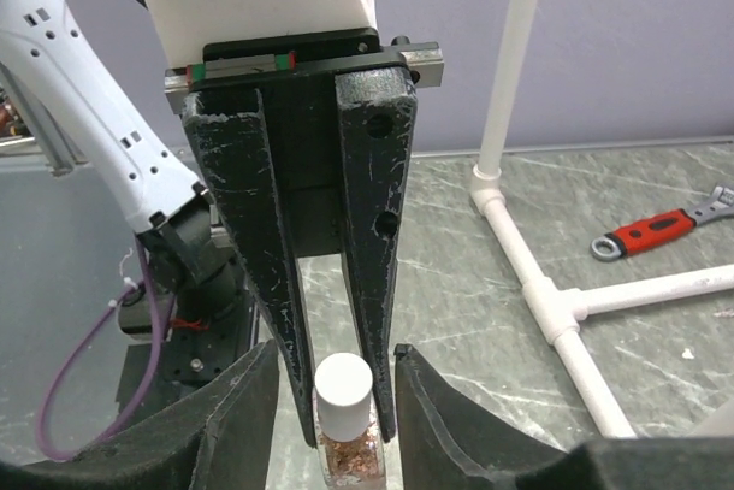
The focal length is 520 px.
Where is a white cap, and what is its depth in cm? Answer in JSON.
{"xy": [342, 372], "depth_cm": 14.1}
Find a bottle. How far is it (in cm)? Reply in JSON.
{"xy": [349, 440], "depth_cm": 15.3}
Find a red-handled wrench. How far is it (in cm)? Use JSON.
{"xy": [657, 229], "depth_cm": 60.5}
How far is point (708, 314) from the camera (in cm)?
54.3
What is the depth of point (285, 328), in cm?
16.8
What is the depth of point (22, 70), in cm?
39.5
